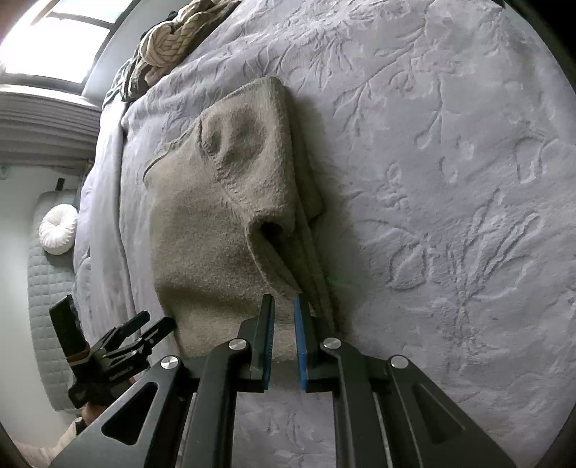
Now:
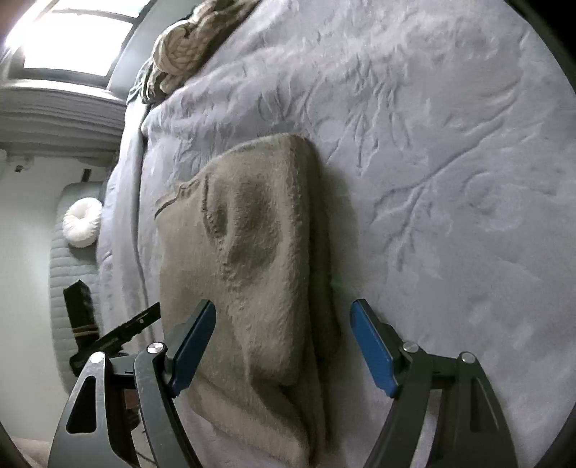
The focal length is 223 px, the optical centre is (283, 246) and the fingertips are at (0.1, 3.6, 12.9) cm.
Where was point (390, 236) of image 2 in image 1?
[347, 117]
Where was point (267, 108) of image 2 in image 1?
[250, 70]
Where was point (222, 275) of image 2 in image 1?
[217, 178]
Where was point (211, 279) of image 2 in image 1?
[206, 187]
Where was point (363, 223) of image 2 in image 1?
[327, 118]
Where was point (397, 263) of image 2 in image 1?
[356, 131]
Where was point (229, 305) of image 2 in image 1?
[224, 196]
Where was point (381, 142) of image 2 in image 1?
[333, 71]
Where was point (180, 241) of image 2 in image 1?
[174, 177]
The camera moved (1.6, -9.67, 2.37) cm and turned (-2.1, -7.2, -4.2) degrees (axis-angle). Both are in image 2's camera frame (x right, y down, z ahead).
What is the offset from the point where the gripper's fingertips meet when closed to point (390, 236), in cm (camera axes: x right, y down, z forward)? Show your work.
In image 1: (347, 117)
Lens distortion: too large to triangulate
Depth by eye ~ 11.5 cm
Right of the camera ~ 6.0 cm
Down from the camera ~ -0.6 cm
Offset = (right, down, depth) - fingertips = (6.0, -0.6, 11.5) - (0.1, 3.6, 12.9) = (5.9, -4.2, -1.4) cm
Would closing now pinch that exact spot? no
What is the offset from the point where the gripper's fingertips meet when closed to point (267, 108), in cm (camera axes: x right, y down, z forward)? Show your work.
In image 1: (250, 70)
Lens distortion: too large to triangulate
Depth by eye ~ 17.7 cm
Right of the camera ~ -1.5 cm
Down from the camera ~ -12.8 cm
Offset = (right, down, depth) - fingertips = (-1.5, -12.8, 17.7) - (0.1, 3.6, 12.9) = (-1.6, -16.4, 4.8) cm
Would closing now pinch that exact spot? no
